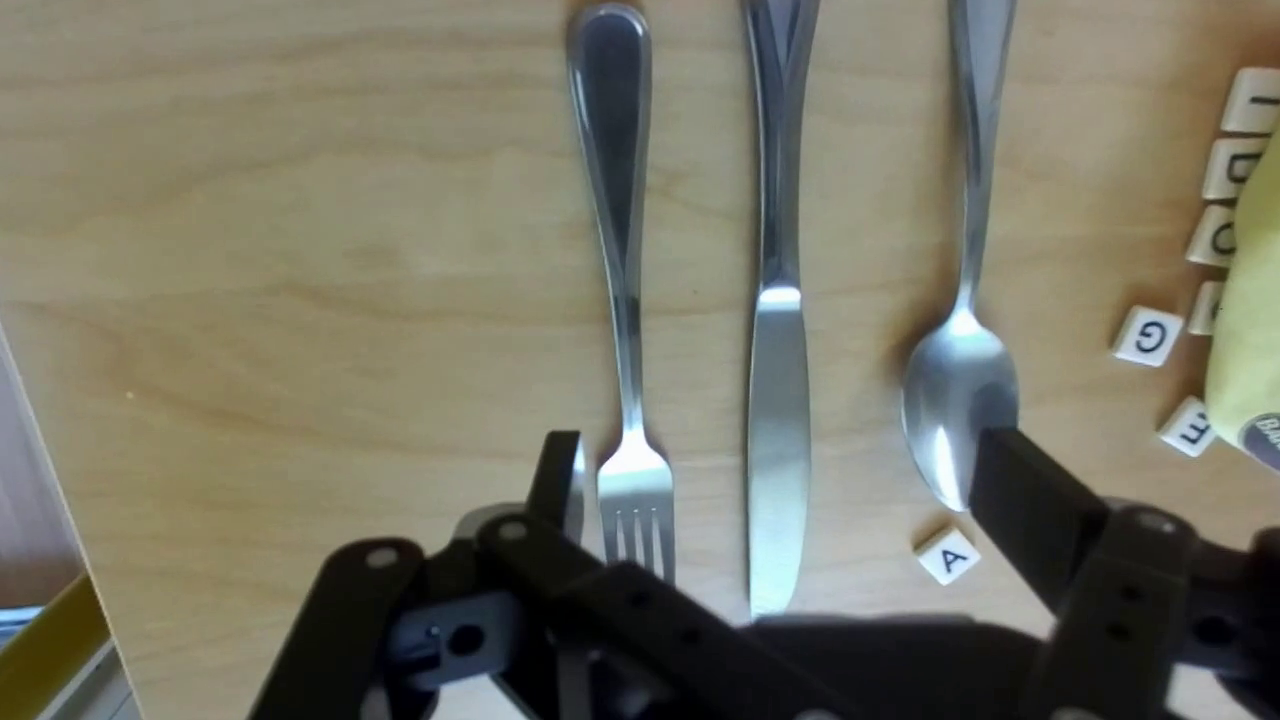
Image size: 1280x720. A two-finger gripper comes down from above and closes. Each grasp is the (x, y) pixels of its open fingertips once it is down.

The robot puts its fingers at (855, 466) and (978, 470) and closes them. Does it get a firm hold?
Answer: Yes

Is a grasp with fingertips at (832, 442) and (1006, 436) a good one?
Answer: Yes

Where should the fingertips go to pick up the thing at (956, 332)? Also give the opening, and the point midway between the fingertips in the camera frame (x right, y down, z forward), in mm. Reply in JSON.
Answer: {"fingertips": [[834, 399], [1069, 378]], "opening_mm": 84, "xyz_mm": [108, 9, 256]}

